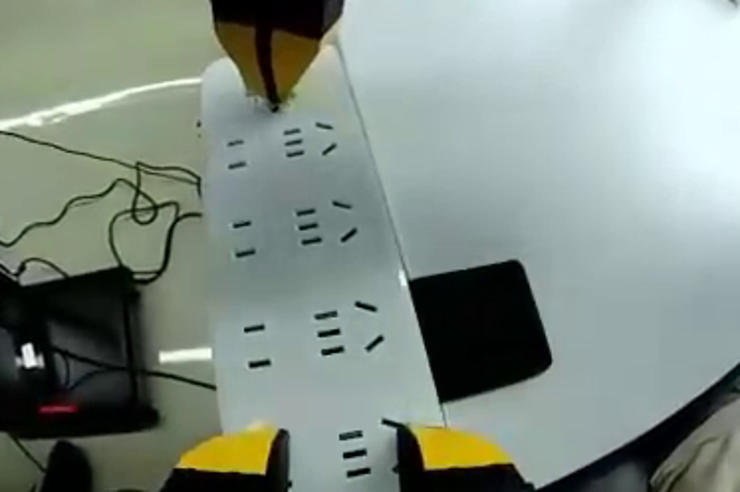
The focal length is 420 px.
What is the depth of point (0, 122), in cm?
112.4
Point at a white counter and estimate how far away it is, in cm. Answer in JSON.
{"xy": [606, 139], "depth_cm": 21.7}
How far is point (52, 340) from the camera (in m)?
0.774
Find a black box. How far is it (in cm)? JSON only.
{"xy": [66, 350], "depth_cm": 76.8}
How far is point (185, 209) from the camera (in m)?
1.027
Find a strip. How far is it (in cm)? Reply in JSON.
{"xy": [312, 294], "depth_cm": 14.5}
